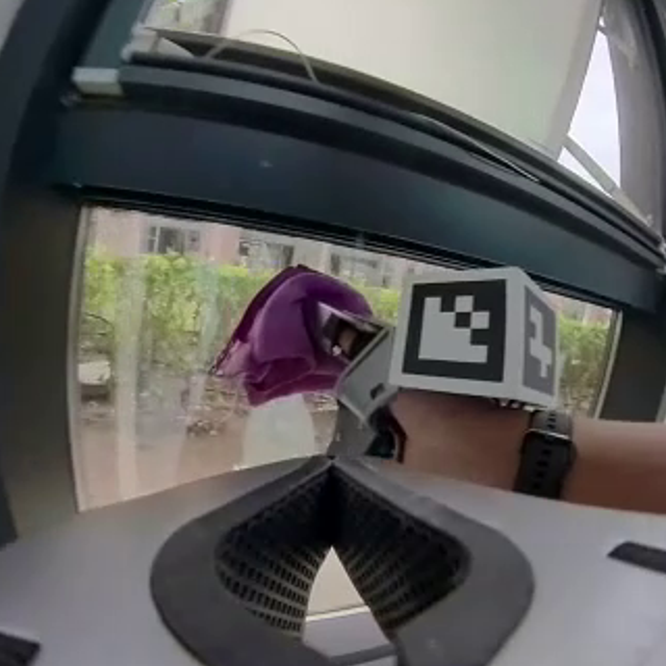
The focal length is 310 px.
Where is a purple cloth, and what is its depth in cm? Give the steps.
Pixel: (273, 352)
Edge pixels: (257, 405), (331, 277)
Span in the image = √((331 − 257)² + (405 − 277)²) = 148 px
Real span ≈ 13.9 cm
Depth = focal length × real span ÷ span in the image = 310 × 13.9 ÷ 148 = 29.1 cm
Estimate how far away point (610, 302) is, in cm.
44.2
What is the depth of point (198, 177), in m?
0.201
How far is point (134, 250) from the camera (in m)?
0.286
